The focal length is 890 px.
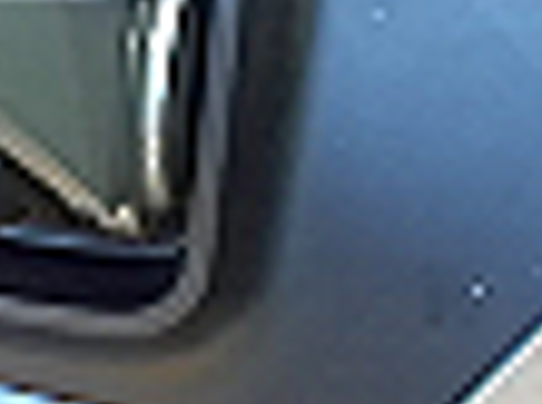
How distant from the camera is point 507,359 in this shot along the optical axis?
0.375 meters

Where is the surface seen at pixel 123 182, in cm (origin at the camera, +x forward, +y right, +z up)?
(30.4, -5.1, 0.7)

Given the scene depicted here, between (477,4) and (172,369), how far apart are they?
19.4 centimetres

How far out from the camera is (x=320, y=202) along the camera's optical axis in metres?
0.368

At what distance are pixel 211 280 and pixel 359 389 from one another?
2.97 inches

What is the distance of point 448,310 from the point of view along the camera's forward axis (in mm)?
373

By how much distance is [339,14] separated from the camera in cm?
36.3

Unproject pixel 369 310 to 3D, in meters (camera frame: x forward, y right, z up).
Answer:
(0.375, 0.038, -0.043)

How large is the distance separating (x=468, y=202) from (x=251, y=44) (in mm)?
105

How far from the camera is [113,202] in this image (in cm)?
29.9

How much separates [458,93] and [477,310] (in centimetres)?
8.6

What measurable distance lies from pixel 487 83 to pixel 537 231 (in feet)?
0.197

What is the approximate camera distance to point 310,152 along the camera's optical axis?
0.366m

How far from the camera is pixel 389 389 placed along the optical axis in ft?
1.251

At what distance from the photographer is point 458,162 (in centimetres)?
36.6

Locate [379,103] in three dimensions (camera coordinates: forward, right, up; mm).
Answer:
(365, 41, 39)

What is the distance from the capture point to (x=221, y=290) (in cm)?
37.4

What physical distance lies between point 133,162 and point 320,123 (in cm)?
9.0
